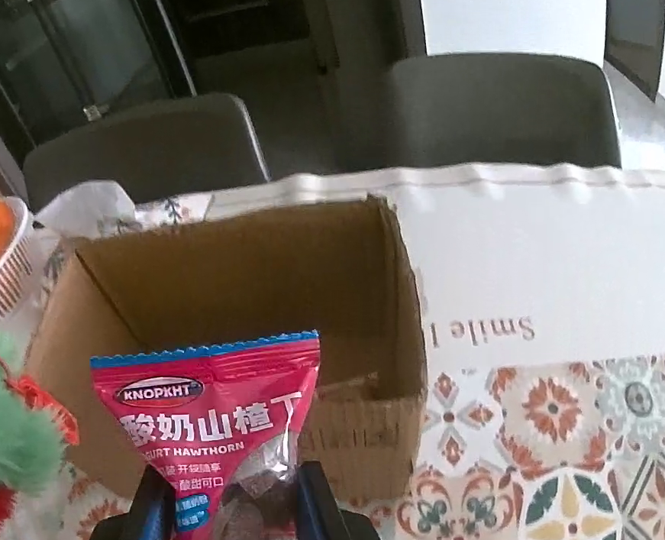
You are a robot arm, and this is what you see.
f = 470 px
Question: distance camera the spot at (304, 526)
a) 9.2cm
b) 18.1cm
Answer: a) 9.2cm

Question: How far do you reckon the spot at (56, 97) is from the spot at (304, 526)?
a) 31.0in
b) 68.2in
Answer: b) 68.2in

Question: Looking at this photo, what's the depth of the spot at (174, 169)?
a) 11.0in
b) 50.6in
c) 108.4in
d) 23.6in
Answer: d) 23.6in

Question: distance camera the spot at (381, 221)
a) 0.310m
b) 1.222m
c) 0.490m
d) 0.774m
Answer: a) 0.310m

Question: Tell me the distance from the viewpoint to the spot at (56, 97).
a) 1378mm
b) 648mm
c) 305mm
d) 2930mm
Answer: a) 1378mm

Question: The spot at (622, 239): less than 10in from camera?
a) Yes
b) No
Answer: b) No

